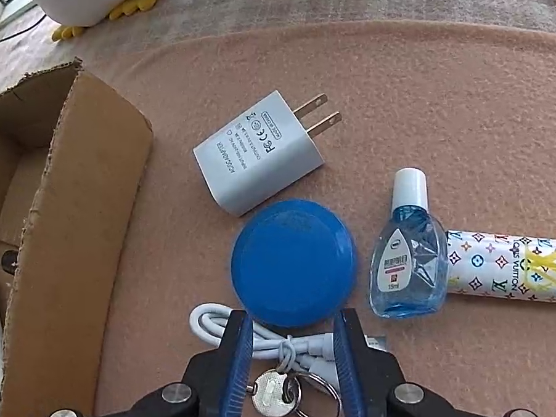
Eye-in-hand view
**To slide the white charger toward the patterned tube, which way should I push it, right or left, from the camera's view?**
Right

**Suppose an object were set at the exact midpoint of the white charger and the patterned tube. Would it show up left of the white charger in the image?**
No

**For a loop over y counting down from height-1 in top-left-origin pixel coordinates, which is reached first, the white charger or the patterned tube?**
The patterned tube

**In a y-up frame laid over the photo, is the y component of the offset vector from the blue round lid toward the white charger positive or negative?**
Positive

